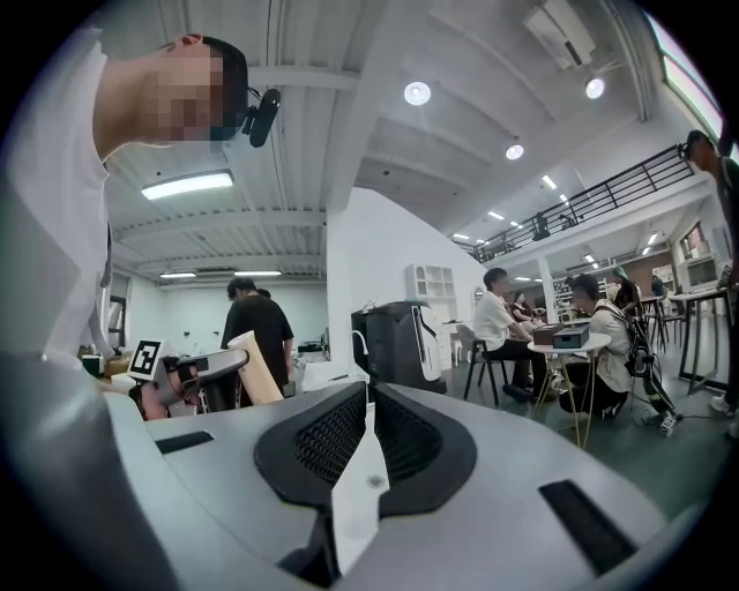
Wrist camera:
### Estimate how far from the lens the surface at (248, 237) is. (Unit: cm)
274.2 cm

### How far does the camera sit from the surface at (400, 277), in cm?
308.0 cm

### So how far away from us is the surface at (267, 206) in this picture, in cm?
206.3 cm

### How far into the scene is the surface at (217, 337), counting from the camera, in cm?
350.9 cm

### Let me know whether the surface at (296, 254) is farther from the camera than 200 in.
Nope

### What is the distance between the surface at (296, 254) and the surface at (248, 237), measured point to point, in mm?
1116 mm

